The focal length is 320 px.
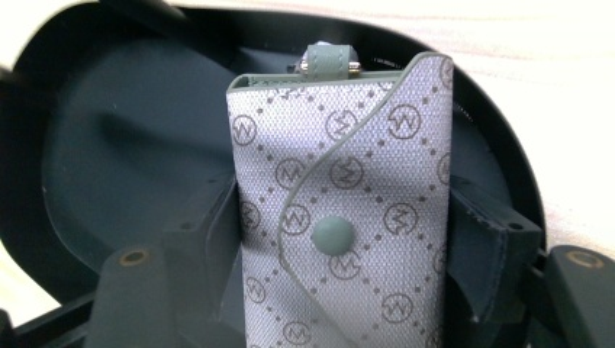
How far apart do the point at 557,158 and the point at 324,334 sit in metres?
0.093

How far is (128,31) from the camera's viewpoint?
0.634 feet

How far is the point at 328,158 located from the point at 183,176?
0.373ft

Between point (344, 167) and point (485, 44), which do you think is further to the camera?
point (485, 44)

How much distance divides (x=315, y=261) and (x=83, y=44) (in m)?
0.219

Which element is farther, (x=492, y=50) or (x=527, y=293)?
(x=492, y=50)

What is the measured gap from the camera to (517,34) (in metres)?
0.110

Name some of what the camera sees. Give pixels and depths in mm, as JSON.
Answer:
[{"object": "grey patterned pouch", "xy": [341, 218], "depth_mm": 80}]

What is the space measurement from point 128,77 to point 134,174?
0.061 m

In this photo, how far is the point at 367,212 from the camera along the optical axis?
7.9cm

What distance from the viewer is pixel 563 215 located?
100 millimetres

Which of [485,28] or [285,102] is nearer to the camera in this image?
[285,102]

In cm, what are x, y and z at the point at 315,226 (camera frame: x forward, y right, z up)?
(8.1, 0.2, -1.4)

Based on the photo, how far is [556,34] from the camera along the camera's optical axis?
105mm

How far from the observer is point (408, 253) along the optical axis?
8.0 centimetres

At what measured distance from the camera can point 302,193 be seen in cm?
8.0

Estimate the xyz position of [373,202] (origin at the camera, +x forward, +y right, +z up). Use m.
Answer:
(0.078, 0.016, -0.007)

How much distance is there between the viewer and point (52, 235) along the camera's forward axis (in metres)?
0.206
